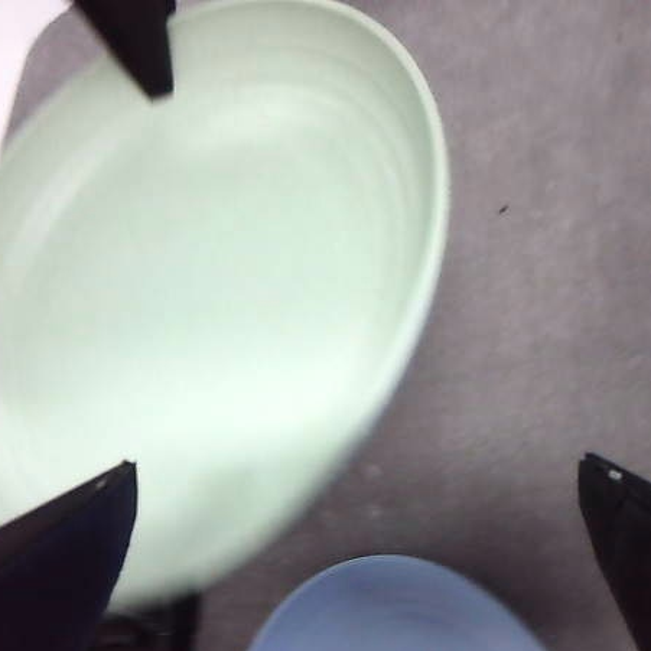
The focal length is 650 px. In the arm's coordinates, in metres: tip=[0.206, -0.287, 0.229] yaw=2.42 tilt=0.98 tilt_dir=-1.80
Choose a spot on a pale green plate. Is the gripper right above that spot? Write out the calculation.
Pale green plate: at (186, 285)
Where the gripper would land: (648, 586)
Error right in the image ≈ -0.099 m
Error up in the image ≈ 0.096 m
Image right, in the arm's axes = (cos(yaw), sin(yaw)) = (cos(2.42), sin(2.42)) = (-0.751, 0.661)
Image up, in the arm's axes = (-sin(yaw), cos(yaw)) = (-0.661, -0.751)
Move = error right × image right + error up × image up = -0.099 × (-0.751, 0.661) + 0.096 × (-0.661, -0.751) = (0.011, -0.138) m
New position = tip + move = (0.206, -0.287) + (0.011, -0.138) = (0.217, -0.425) m
Distance to move = √(0.011² + (-0.138)²) = 0.138 m
Lined up (within 0.02 m)? 0.138 ≥ 0.02, so no
